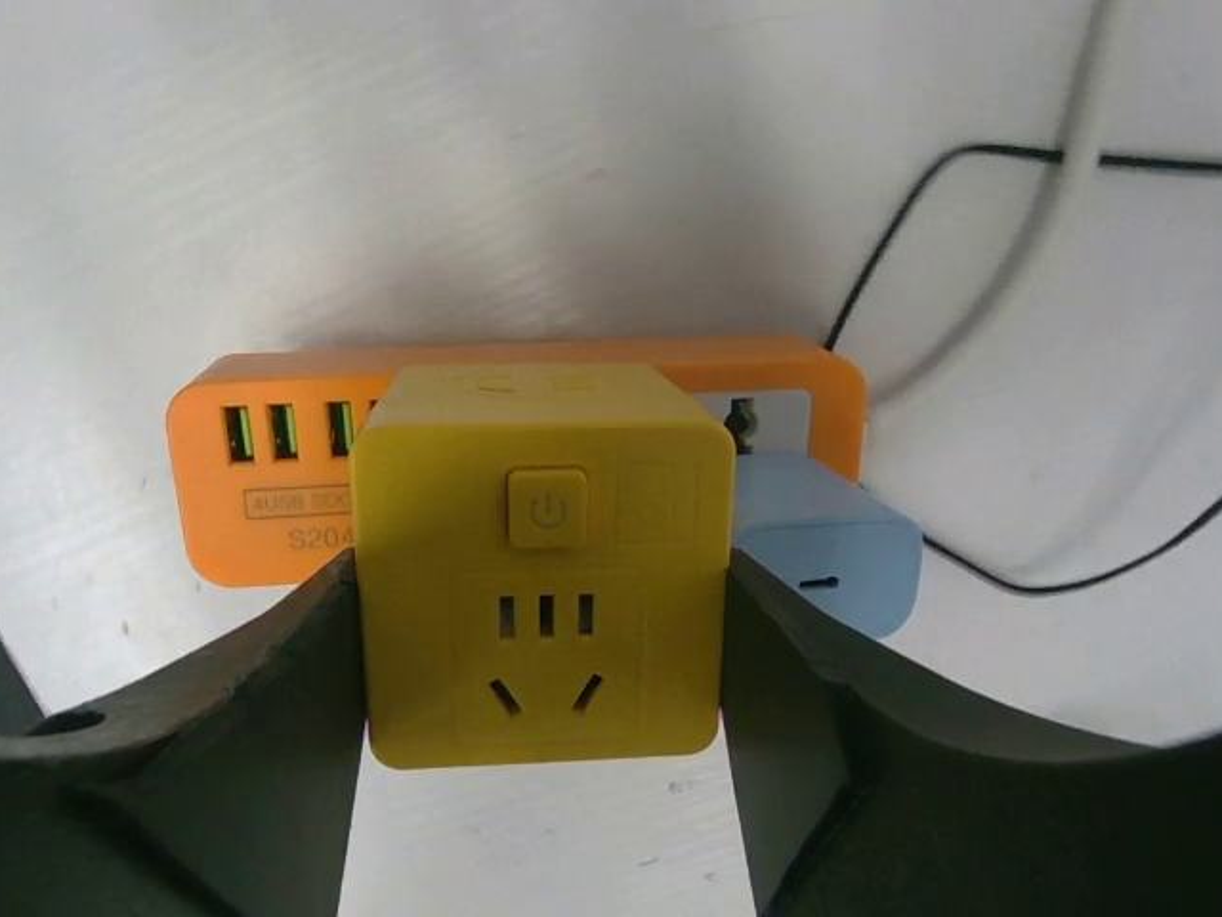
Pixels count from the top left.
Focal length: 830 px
Supposing the image were spun a quarter turn four times, would the plug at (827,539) lie to the right or left of the power button at (547,491)? Answer: Right
Moving the plug away from the photo's centre by pulling: which side is the puller on, right or left? Answer: Right
